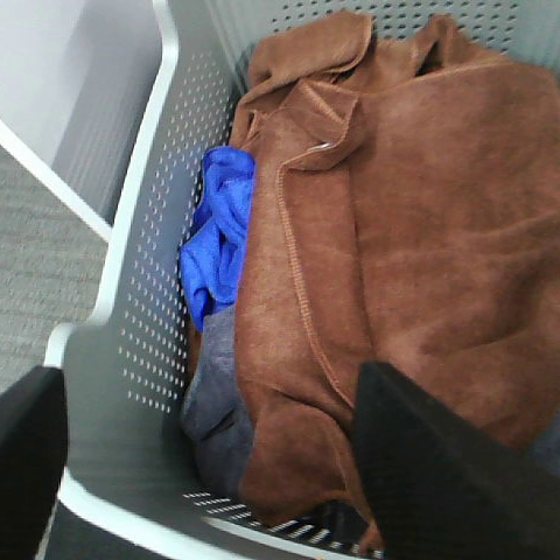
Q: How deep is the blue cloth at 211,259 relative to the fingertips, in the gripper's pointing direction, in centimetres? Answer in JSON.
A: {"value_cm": 26.8}
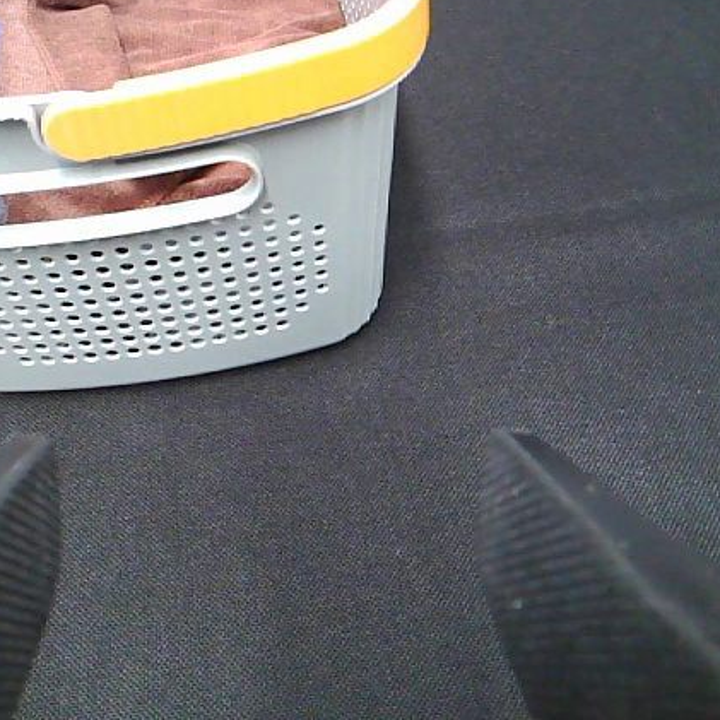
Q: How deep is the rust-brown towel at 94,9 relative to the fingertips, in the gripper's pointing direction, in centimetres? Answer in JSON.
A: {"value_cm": 42.3}
